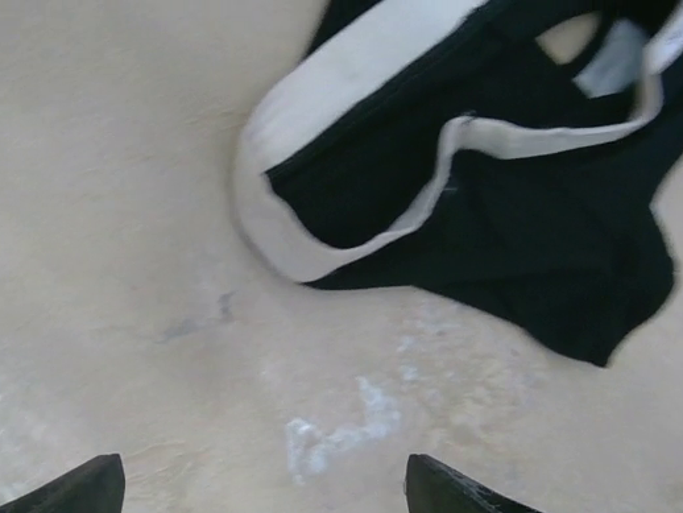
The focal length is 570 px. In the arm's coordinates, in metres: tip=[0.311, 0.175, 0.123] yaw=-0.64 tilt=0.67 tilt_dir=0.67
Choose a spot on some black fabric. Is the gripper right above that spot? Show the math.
Black fabric: at (539, 243)
Where the gripper would land: (213, 381)
Error right in the picture ≈ 0.158 m
Error up in the picture ≈ 0.062 m
Picture right, in the arm's axes = (cos(yaw), sin(yaw)) = (cos(-0.64), sin(-0.64)) = (0.802, -0.597)
Picture up, in the arm's axes = (-sin(yaw), cos(yaw)) = (0.597, 0.802)
Move = error right * picture right + error up * picture up = 0.158 * (0.802, -0.597) + 0.062 * (0.597, 0.802) = (0.164, -0.045) m
Goal = tip + move = (0.311, 0.175) + (0.164, -0.045) = (0.475, 0.130) m
Distance to move = sqrt(0.164^2 + (-0.045)^2) = 0.170 m
Lined up (within 0.02 m)? 0.170 >= 0.02, so no
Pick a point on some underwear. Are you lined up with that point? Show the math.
Underwear: at (454, 161)
Where the gripper would land: (213, 381)
Error right in the picture ≈ 0.111 m
Error up in the picture ≈ 0.099 m
Picture right, in the arm's axes = (cos(yaw), sin(yaw)) = (cos(-0.64), sin(-0.64)) = (0.802, -0.597)
Picture up, in the arm's axes = (-sin(yaw), cos(yaw)) = (0.597, 0.802)
Move = error right * picture right + error up * picture up = 0.111 * (0.802, -0.597) + 0.099 * (0.597, 0.802) = (0.148, 0.013) m
Goal = tip + move = (0.311, 0.175) + (0.148, 0.013) = (0.459, 0.188) m
Distance to move = sqrt(0.148^2 + 0.013^2) = 0.149 m
Lined up (within 0.02 m)? 0.149 >= 0.02, so no
